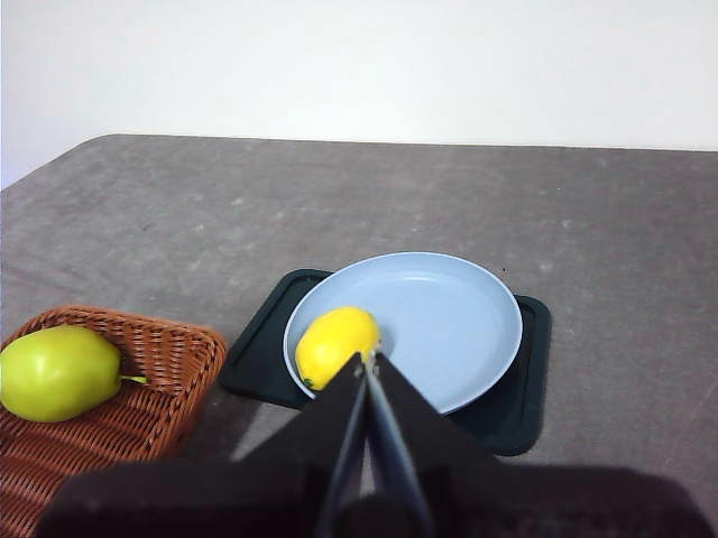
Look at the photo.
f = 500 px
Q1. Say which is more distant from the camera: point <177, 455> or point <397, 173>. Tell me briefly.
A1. Point <397, 173> sits farther back.

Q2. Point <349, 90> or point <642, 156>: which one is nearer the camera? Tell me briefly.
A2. Point <642, 156> is nearer.

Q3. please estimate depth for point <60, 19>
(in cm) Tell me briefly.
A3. About 86 centimeters from the camera.

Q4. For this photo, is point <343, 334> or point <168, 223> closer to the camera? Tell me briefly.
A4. Point <343, 334> is closer.

